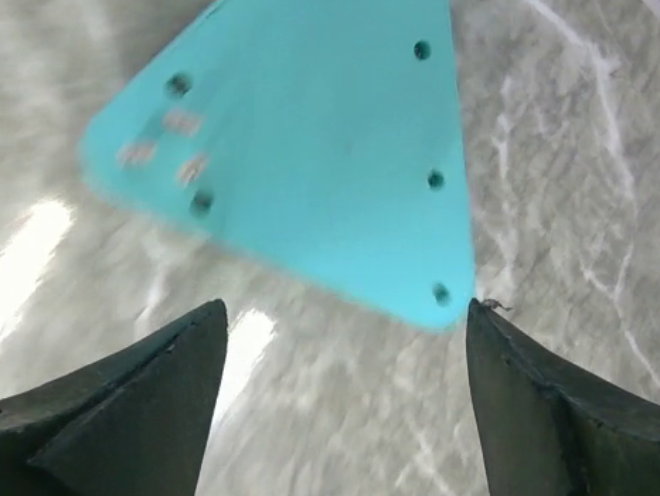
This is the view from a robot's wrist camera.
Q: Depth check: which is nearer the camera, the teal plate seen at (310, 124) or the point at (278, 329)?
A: teal plate seen at (310, 124)
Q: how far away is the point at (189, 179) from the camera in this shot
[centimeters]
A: 17.4
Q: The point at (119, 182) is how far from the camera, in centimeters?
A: 17.0
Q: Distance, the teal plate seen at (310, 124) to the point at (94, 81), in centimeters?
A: 7.5
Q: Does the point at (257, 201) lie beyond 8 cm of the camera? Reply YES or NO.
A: YES
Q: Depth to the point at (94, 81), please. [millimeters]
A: 190
